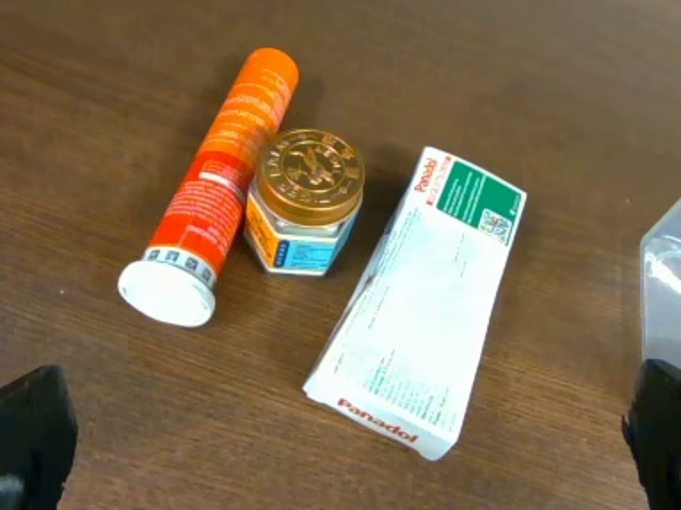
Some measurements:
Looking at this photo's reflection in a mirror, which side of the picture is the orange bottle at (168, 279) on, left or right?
right
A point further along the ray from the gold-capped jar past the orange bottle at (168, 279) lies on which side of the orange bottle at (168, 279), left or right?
left
